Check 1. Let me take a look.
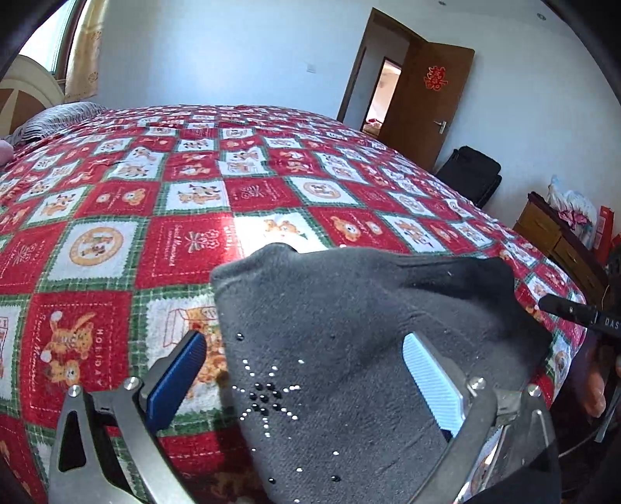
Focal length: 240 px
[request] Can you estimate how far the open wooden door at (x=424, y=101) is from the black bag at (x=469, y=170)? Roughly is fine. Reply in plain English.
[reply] I get 103 cm.
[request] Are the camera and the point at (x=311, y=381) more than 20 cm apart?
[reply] Nope.
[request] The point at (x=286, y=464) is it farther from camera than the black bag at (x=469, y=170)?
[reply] Nope.
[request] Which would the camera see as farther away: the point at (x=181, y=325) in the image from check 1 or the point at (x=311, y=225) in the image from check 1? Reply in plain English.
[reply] The more distant is the point at (x=311, y=225) in the image from check 1.
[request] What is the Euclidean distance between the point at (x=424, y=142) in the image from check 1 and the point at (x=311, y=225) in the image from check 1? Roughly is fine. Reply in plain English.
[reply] It's about 269 cm.
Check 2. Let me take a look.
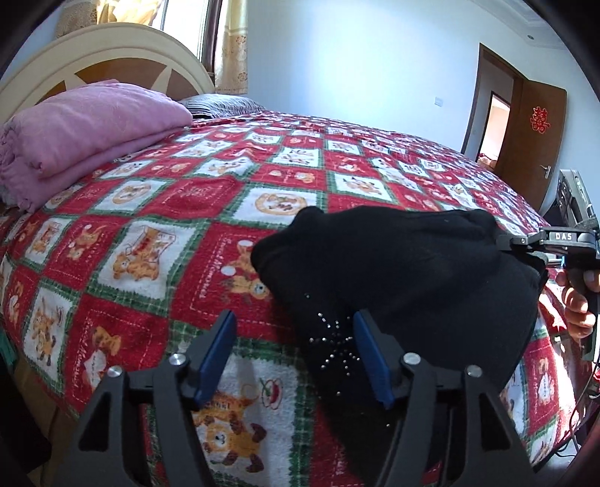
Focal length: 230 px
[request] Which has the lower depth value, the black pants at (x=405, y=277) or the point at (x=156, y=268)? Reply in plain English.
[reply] the black pants at (x=405, y=277)
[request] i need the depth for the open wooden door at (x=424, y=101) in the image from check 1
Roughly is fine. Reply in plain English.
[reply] 197 cm from the camera.
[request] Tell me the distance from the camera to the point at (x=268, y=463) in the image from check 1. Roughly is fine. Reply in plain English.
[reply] 7 cm.
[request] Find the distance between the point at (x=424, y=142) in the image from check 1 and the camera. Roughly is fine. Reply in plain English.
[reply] Approximately 215 cm.
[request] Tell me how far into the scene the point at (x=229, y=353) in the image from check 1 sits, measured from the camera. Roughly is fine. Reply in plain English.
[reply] Somewhere near 11 cm.
